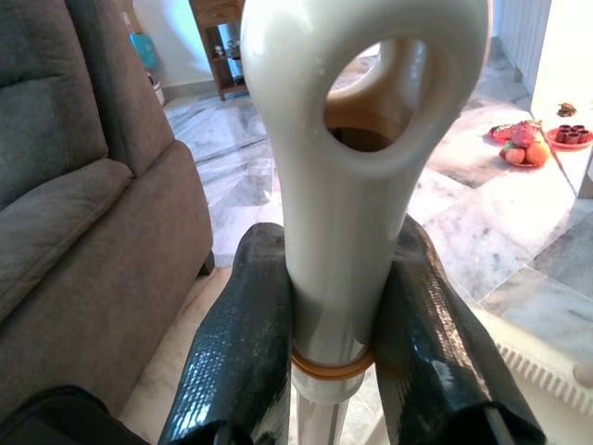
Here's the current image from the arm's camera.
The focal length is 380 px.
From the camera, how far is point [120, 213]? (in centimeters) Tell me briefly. About 82.3 centimeters.
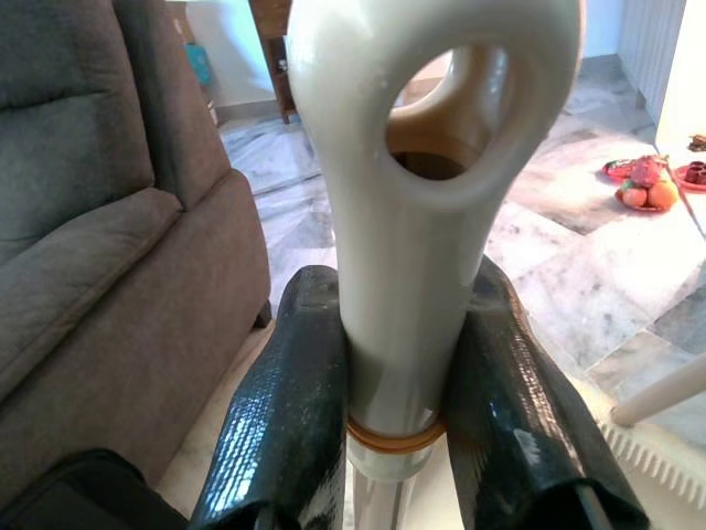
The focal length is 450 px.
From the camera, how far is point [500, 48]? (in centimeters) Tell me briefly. About 7.9 centimeters.
